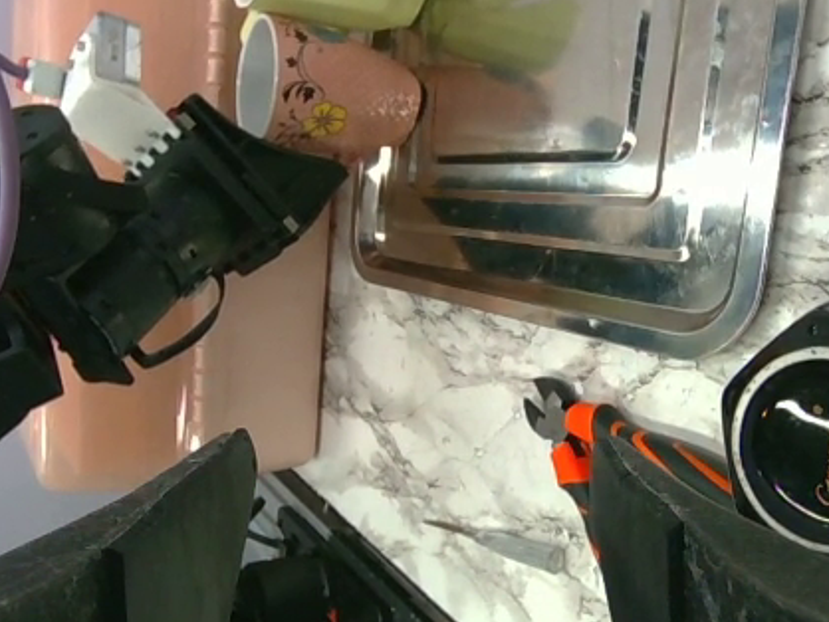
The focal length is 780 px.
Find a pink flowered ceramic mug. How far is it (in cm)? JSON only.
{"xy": [316, 92], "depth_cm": 46.0}
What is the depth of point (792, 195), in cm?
29.9
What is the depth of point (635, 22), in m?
0.362
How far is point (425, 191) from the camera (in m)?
0.514
